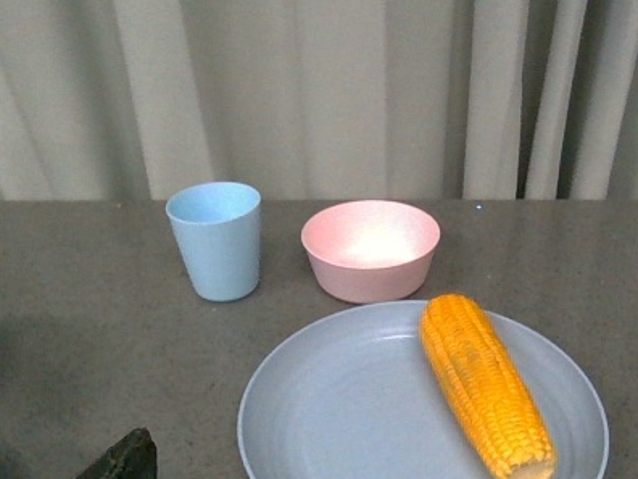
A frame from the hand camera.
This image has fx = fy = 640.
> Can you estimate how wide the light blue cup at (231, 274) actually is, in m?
0.066 meters
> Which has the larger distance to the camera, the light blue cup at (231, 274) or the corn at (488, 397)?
the light blue cup
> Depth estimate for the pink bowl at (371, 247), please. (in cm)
60.7 centimeters
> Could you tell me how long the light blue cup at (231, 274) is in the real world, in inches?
4.0 inches
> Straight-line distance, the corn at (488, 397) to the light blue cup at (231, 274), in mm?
255 millimeters
